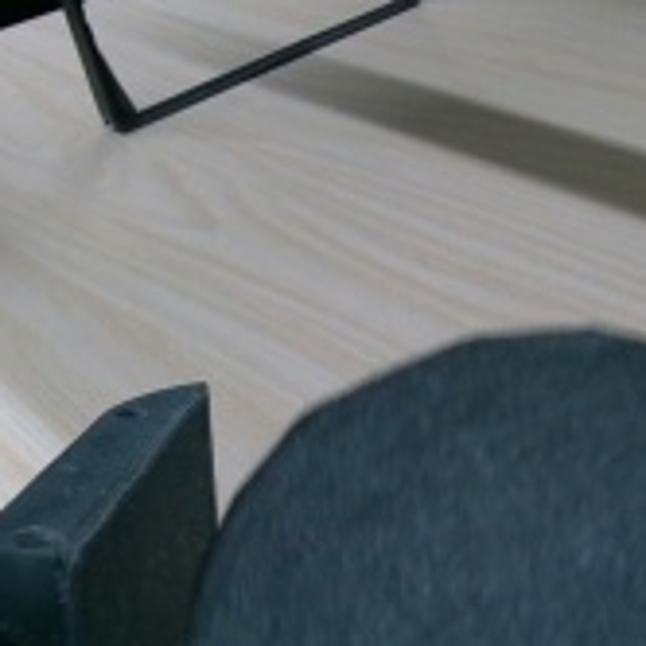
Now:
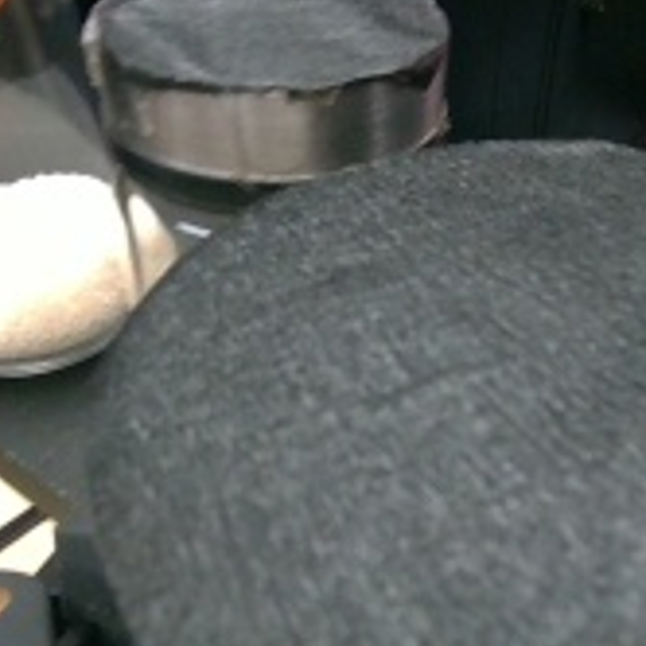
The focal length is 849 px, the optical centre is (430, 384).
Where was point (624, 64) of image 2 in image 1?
out of view
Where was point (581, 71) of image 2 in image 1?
out of view
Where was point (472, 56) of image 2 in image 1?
out of view
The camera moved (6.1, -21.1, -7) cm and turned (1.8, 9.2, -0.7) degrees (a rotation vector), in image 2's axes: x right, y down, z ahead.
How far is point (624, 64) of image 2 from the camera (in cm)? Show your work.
Match in image 1: out of view, so can't triangulate
Depth by eye ≈ 189.0 cm
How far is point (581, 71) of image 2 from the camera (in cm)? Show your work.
Match in image 1: out of view, so can't triangulate
Depth by eye ≈ 173.9 cm
